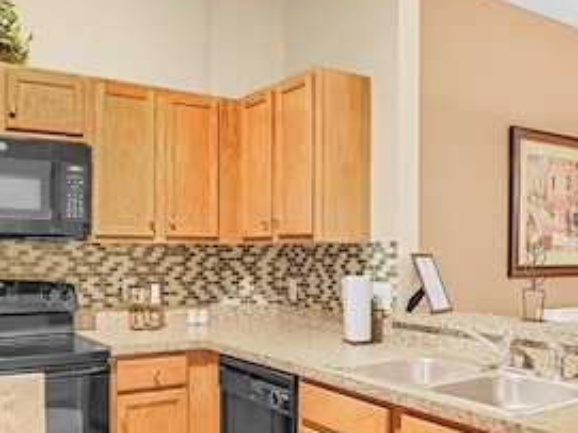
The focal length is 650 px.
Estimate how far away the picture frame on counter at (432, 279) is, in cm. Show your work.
Opposite edges: (419, 252), (441, 313)
Physical span ≈ 28.4 cm
Span in the image = √((441 - 419)² + (313 - 252)²) = 65 px
Distance = focal length · physical span / span in the image = 650 · 28.4 / 65 = 284.0 cm
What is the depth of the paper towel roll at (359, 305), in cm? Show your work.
Opposite edges: (355, 274), (359, 344)
Physical span ≈ 30.7 cm
Span in the image = √((359 - 355)² + (344 - 274)²) = 70 px
Distance = focal length · physical span / span in the image = 650 · 30.7 / 70 = 285.1 cm
